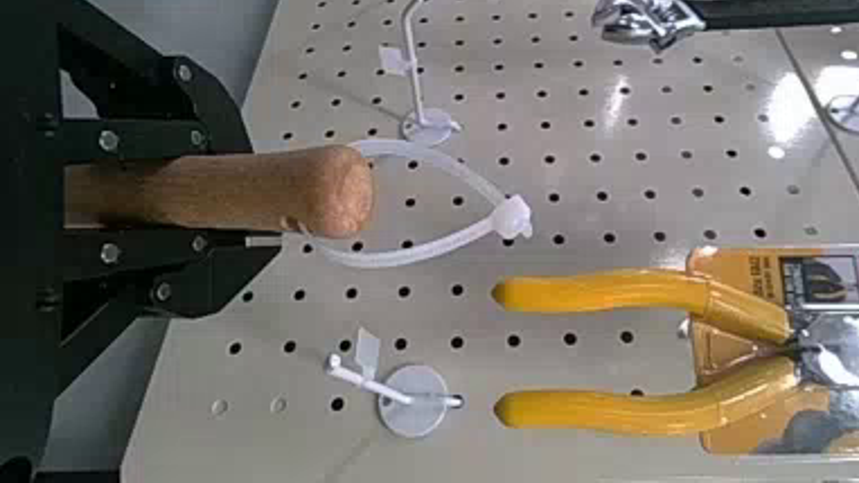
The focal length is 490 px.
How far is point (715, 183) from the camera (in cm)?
29.7
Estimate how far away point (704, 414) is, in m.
0.153
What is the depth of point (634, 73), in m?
0.348
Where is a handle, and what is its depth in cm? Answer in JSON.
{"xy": [697, 409], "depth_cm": 15.4}
